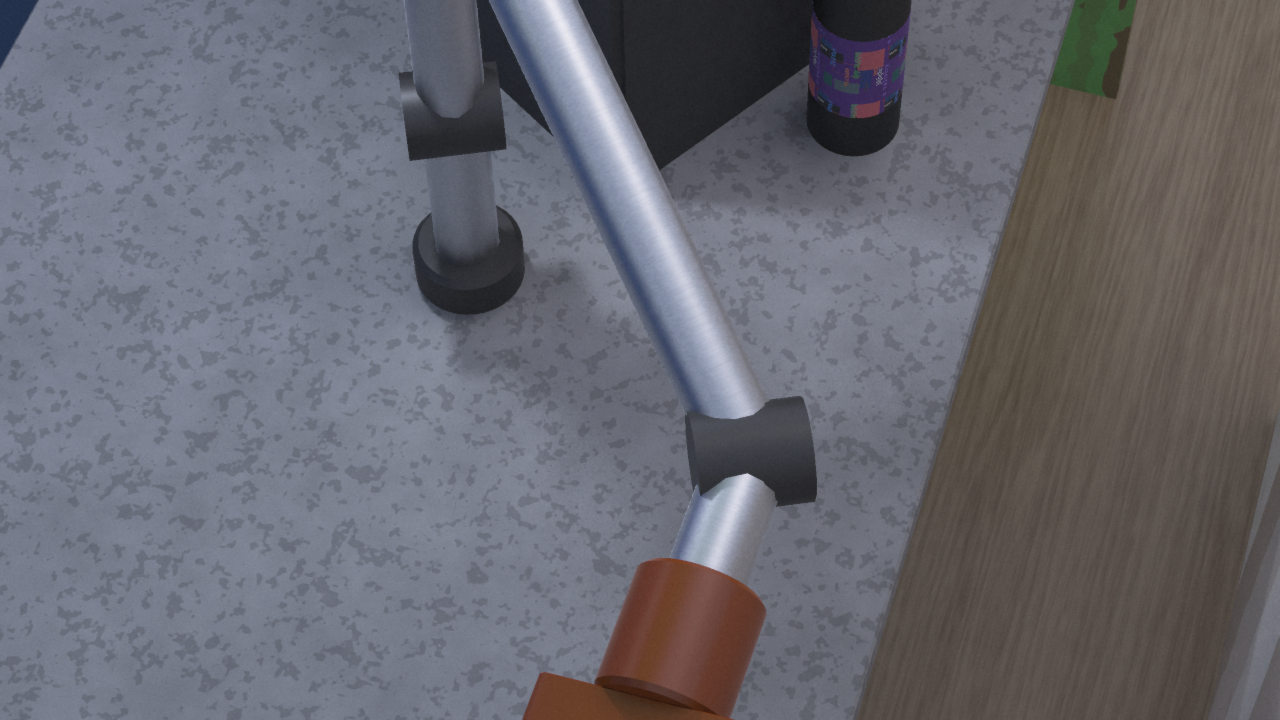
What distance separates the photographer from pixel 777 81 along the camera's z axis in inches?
72.72

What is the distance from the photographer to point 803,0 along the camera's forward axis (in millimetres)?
1799

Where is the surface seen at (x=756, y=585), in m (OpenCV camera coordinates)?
(0.068, 0.131, 1.653)

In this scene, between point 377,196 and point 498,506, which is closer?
point 498,506

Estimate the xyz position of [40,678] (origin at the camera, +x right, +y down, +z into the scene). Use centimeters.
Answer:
(-34.2, 18.2, 162.6)

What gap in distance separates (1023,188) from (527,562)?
1163mm

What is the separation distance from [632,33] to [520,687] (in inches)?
15.33

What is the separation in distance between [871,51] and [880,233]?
0.12 meters

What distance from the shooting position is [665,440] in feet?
5.60

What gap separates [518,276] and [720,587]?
47.8 cm

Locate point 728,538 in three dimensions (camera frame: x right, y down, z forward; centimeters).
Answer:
(4.2, 8.4, 133.8)

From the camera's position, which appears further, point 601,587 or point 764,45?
point 764,45

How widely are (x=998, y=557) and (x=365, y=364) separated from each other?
2.976 feet

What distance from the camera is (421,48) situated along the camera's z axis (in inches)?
61.88

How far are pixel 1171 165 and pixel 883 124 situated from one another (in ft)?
3.23

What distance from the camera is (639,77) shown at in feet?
5.65

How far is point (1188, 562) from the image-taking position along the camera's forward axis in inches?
97.80

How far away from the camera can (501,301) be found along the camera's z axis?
69.03 inches

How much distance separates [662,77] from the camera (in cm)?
174.1

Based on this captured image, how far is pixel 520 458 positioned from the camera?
5.582ft

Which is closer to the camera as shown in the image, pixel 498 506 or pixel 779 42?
pixel 498 506
